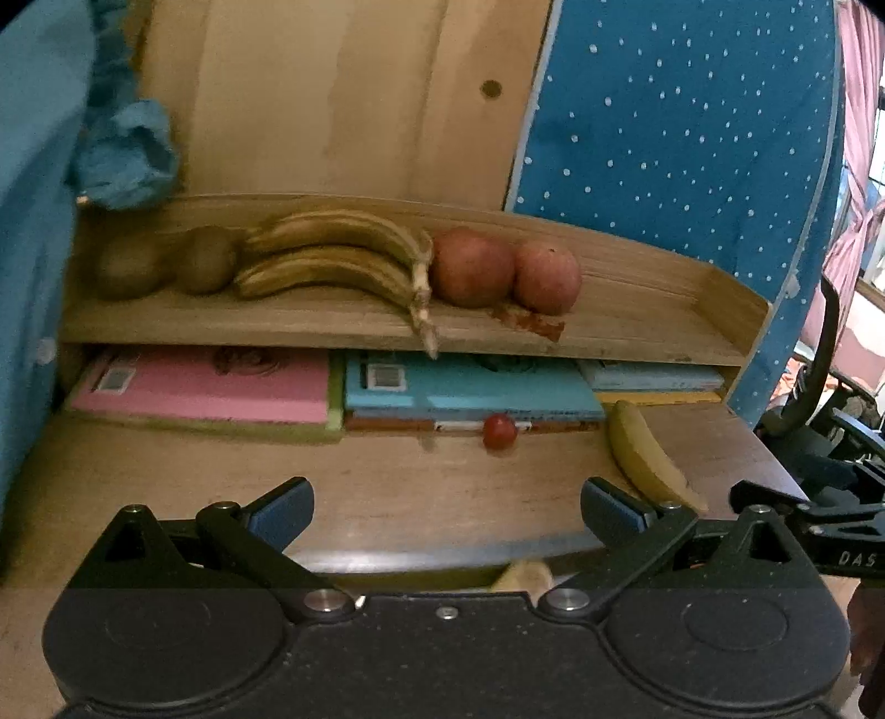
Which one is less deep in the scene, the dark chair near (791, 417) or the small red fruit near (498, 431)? The small red fruit is nearer the lens.
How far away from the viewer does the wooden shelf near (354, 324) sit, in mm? Depth: 281 millimeters.
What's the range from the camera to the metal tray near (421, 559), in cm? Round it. Roughly 20 centimeters from the viewpoint.
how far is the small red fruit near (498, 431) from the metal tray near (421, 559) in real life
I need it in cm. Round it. I get 12 centimeters.
